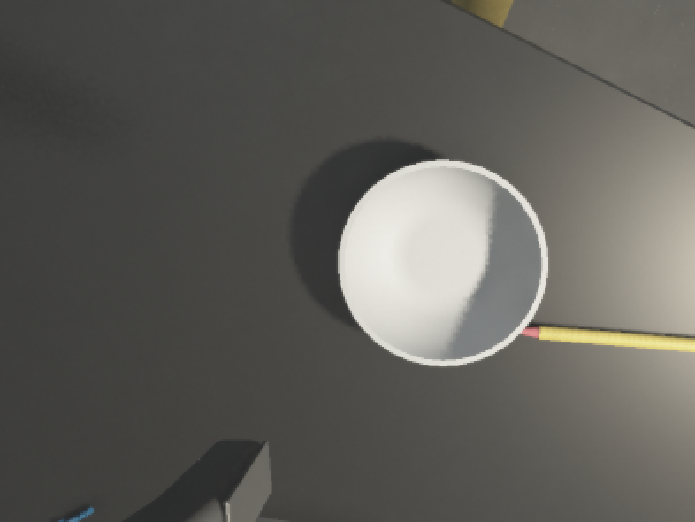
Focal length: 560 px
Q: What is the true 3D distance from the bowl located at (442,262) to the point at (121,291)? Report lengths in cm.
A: 18.3 centimetres
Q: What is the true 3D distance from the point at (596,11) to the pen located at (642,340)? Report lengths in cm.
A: 83.9 centimetres
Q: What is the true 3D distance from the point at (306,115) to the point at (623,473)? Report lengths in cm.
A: 27.3 centimetres
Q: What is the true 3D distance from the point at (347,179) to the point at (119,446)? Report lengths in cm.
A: 21.5 centimetres
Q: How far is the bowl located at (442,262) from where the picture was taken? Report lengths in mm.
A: The depth is 302 millimetres.
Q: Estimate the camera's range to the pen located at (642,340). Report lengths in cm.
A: Somewhere near 28.6 centimetres.
